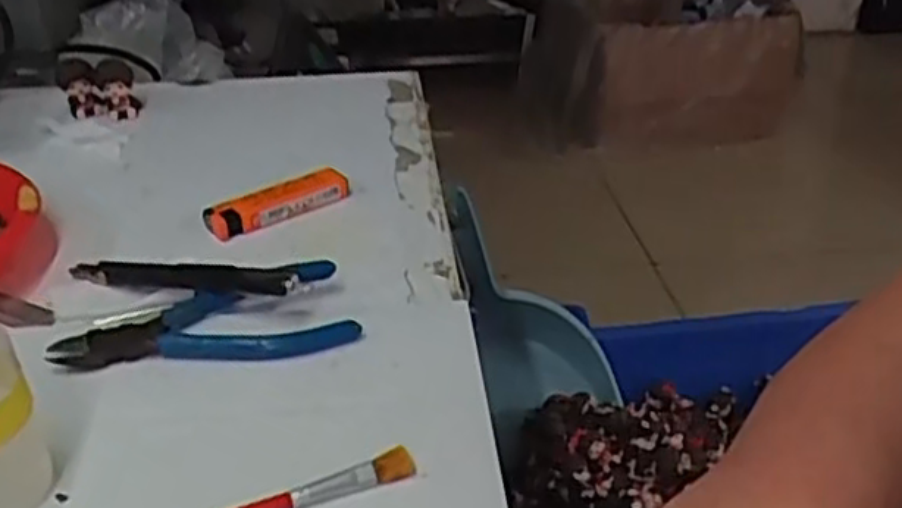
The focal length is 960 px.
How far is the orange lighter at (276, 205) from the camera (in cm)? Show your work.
Opposite edges: (206, 227), (348, 178)
Actual span across the line of sight ≈ 8.1 cm
Span in pixels = √((348 - 206)² + (227 - 178)²) = 150 px
Depth = focal length × actual span / span in pixels = 960 × 8.1 / 150 = 51.8 cm
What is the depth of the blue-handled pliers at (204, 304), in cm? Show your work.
Opposite edges: (45, 350), (362, 332)
Actual span across the line of sight ≈ 13.7 cm
Span in pixels = √((362 - 45)² + (350 - 332)²) = 318 px
Depth = focal length × actual span / span in pixels = 960 × 13.7 / 318 = 41.4 cm
